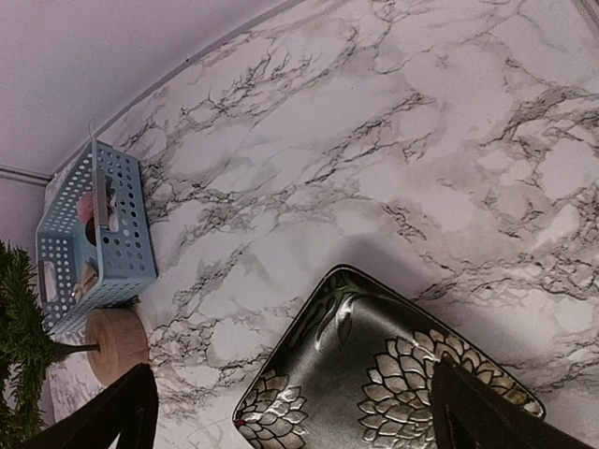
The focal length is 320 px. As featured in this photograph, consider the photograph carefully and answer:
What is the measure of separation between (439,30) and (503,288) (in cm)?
22.1

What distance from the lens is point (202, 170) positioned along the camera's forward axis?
35.7 cm

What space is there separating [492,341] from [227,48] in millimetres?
425

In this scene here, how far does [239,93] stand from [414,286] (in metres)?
0.274

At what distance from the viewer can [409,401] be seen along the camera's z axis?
0.652 feet

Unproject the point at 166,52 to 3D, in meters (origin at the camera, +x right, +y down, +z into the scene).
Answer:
(-0.190, -0.258, 0.419)

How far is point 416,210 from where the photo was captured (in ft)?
0.748

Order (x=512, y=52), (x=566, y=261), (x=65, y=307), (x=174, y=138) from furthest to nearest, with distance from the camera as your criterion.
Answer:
(x=65, y=307) → (x=174, y=138) → (x=512, y=52) → (x=566, y=261)

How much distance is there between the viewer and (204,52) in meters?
0.397

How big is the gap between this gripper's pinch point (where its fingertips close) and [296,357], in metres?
0.162

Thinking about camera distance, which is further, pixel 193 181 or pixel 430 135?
pixel 193 181

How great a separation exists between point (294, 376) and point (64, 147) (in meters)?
0.735

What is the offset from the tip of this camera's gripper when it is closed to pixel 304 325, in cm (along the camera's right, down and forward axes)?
(0.9, 2.7, 14.6)

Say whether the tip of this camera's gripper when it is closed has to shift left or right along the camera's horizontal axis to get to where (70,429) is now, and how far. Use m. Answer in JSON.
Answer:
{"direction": "left", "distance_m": 0.053}

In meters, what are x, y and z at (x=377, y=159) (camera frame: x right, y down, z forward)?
(0.069, -0.050, 0.250)

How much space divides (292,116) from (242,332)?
214mm

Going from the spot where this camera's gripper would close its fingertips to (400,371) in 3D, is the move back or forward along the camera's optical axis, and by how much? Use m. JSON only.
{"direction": "forward", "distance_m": 0.113}

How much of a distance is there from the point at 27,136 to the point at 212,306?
2.063ft

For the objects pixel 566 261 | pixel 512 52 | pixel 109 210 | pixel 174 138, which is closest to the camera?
pixel 566 261

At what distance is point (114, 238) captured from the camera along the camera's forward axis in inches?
13.17

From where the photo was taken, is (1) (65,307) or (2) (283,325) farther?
(1) (65,307)

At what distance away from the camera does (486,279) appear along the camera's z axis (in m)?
0.195

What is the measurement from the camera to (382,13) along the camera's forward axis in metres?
0.263

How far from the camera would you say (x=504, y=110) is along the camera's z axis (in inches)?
7.79

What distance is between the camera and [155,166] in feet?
1.351

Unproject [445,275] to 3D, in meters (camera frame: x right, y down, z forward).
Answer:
(0.109, 0.038, 0.210)
